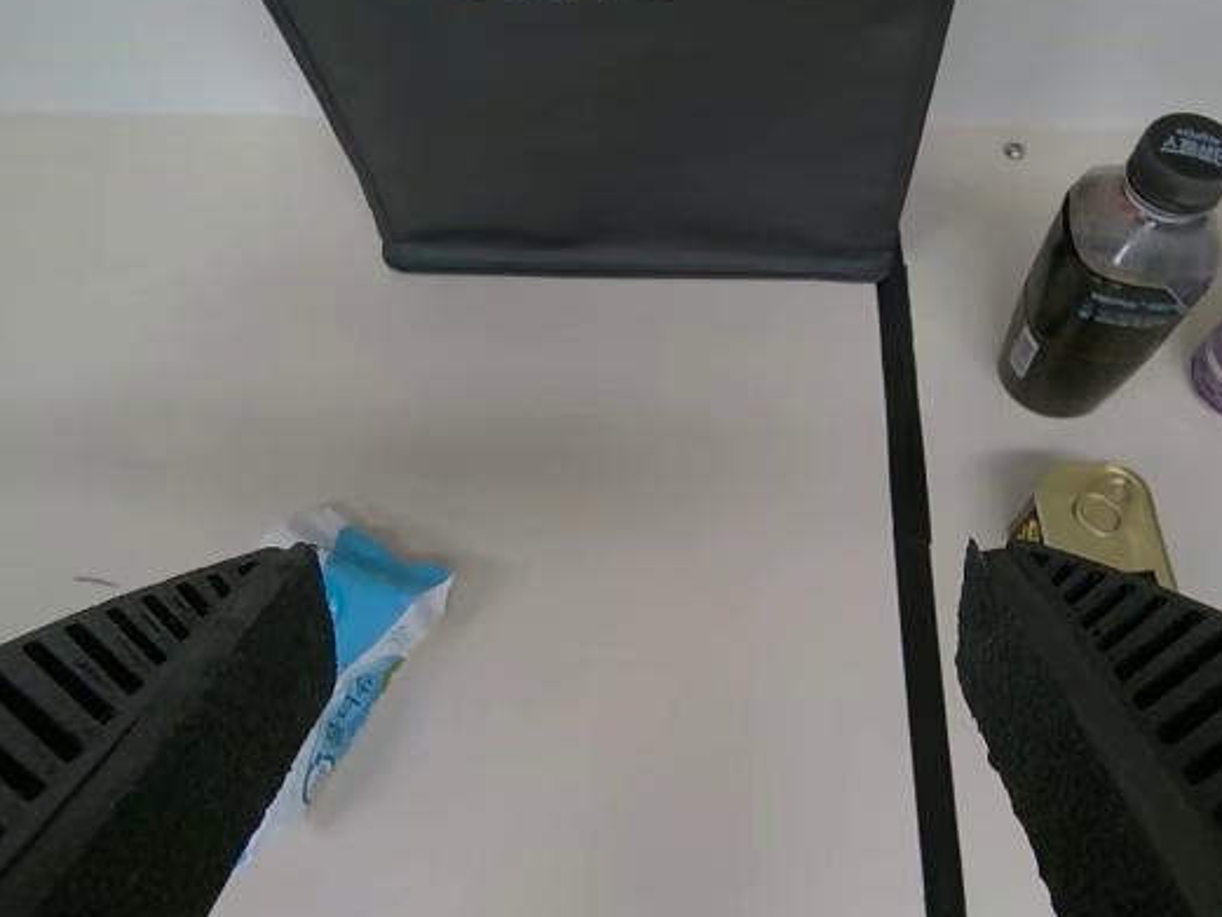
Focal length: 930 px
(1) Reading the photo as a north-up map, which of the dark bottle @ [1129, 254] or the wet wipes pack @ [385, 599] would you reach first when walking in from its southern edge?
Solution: The wet wipes pack
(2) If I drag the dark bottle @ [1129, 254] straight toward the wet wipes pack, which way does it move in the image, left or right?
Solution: Left
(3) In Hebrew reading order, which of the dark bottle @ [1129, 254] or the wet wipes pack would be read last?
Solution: The wet wipes pack
